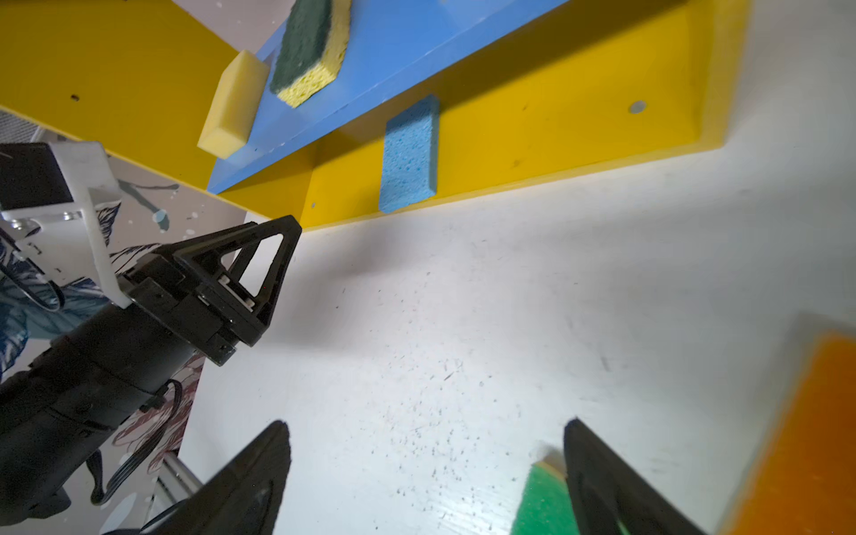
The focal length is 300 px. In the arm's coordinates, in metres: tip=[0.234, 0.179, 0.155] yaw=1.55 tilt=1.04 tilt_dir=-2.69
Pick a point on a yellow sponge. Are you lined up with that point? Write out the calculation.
Yellow sponge: at (230, 117)
Going straight down, the gripper lands at: (560, 422)
Offset right in the image: about -0.245 m
Offset up in the image: about 0.267 m
Image right, in the arm's axes = (cos(yaw), sin(yaw)) = (cos(1.55), sin(1.55)) = (0.021, 1.000)
Image up, in the arm's axes = (-sin(yaw), cos(yaw)) = (-1.000, 0.021)
Move = offset right * image right + offset up * image up = -0.245 * (0.021, 1.000) + 0.267 * (-1.000, 0.021) = (-0.272, -0.239) m
Goal = tip + move = (0.234, 0.179) + (-0.272, -0.239) = (-0.038, -0.060) m
Length of the move = sqrt((-0.272)^2 + (-0.239)^2) = 0.362 m
Lined up (within 0.02 m)? 0.362 >= 0.02, so no
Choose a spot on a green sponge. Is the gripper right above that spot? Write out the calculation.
Green sponge: at (310, 56)
Going straight down, the gripper lands at: (560, 422)
Offset right in the image: about -0.086 m
Offset up in the image: about 0.217 m
Image right, in the arm's axes = (cos(yaw), sin(yaw)) = (cos(1.55), sin(1.55)) = (0.021, 1.000)
Image up, in the arm's axes = (-sin(yaw), cos(yaw)) = (-1.000, 0.021)
Move = offset right * image right + offset up * image up = -0.086 * (0.021, 1.000) + 0.217 * (-1.000, 0.021) = (-0.219, -0.081) m
Goal = tip + move = (0.234, 0.179) + (-0.219, -0.081) = (0.015, 0.098) m
Length of the move = sqrt((-0.219)^2 + (-0.081)^2) = 0.233 m
Lined up (within 0.02 m)? 0.233 >= 0.02, so no
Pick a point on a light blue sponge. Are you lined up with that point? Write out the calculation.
Light blue sponge: at (408, 177)
Going straight down, the gripper lands at: (560, 422)
Offset right in the image: about -0.114 m
Offset up in the image: about 0.222 m
Image right, in the arm's axes = (cos(yaw), sin(yaw)) = (cos(1.55), sin(1.55)) = (0.021, 1.000)
Image up, in the arm's axes = (-sin(yaw), cos(yaw)) = (-1.000, 0.021)
Move = offset right * image right + offset up * image up = -0.114 * (0.021, 1.000) + 0.222 * (-1.000, 0.021) = (-0.224, -0.109) m
Goal = tip + move = (0.234, 0.179) + (-0.224, -0.109) = (0.010, 0.070) m
Length of the move = sqrt((-0.224)^2 + (-0.109)^2) = 0.249 m
Lined up (within 0.02 m)? 0.249 >= 0.02, so no
